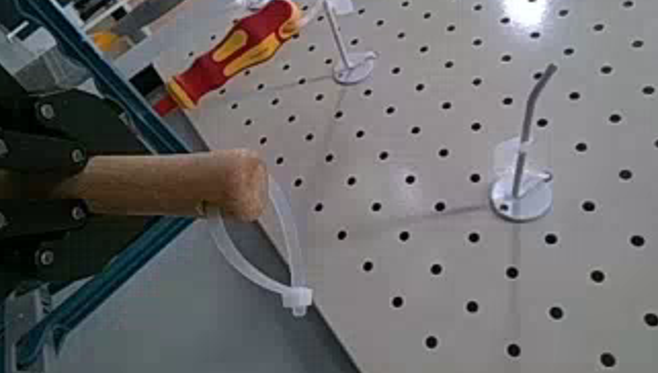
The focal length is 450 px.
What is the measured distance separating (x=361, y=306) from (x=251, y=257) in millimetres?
111

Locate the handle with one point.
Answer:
(165, 187)

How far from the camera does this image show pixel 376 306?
25.6cm

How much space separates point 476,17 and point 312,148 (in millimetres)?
169

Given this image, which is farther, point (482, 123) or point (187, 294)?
point (187, 294)

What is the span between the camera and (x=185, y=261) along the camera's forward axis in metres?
0.355

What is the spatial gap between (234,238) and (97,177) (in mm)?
247

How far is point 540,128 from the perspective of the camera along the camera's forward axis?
0.281m

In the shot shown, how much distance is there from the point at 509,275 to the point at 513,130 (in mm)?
100

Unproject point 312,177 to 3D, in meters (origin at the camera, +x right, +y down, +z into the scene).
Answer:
(-0.012, -0.007, 0.322)

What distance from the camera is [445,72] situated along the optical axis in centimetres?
33.2

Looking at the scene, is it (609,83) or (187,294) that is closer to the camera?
(609,83)

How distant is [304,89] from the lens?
1.223 feet

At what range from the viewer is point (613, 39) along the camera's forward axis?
29.8 cm

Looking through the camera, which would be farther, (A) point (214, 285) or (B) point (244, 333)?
(A) point (214, 285)

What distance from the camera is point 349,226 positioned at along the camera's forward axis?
290mm

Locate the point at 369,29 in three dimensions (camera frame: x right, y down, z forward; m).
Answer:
(0.036, -0.137, 0.385)

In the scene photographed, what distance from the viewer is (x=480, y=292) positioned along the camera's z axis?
0.240 meters
